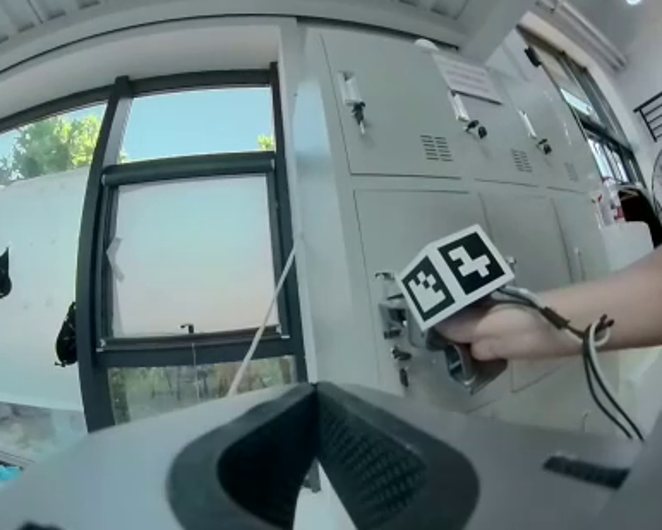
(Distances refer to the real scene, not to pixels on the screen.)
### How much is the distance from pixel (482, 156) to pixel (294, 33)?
1188 millimetres

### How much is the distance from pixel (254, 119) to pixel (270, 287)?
930 millimetres

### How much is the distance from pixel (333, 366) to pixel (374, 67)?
686 millimetres

